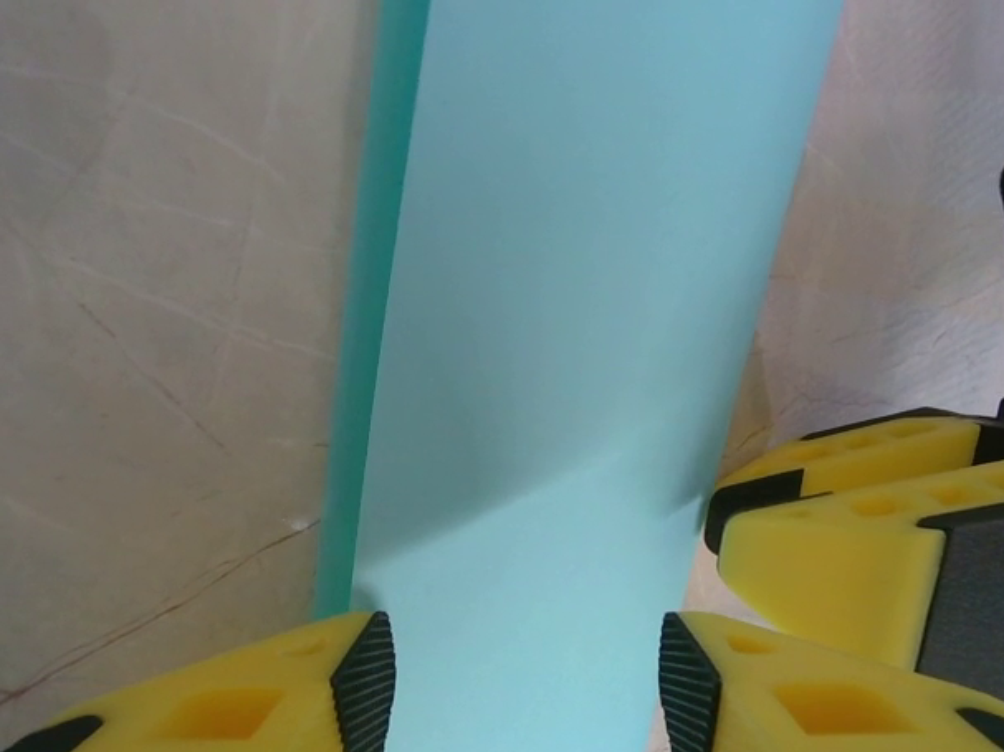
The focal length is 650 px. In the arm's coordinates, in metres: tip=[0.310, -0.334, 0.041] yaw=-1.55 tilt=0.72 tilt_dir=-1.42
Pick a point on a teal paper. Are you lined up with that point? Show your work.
Teal paper: at (604, 149)
Going straight down, the gripper lands at: (443, 579)
Error right in the picture ≈ 0.031 m
Error up in the picture ≈ 0.065 m
Picture right, in the arm's axes = (cos(yaw), sin(yaw)) = (cos(-1.55), sin(-1.55)) = (0.021, -1.000)
Picture up, in the arm's axes = (-sin(yaw), cos(yaw)) = (1.000, 0.021)
Move = error right × picture right + error up × picture up = 0.031 × (0.021, -1.000) + 0.065 × (1.000, 0.021) = (0.066, -0.030) m
New position = tip + move = (0.310, -0.334) + (0.066, -0.030) = (0.376, -0.364) m
Distance to move = √(0.066² + (-0.030)²) = 0.072 m
Lined up (within 0.02 m)? 0.072 ≥ 0.02, so no
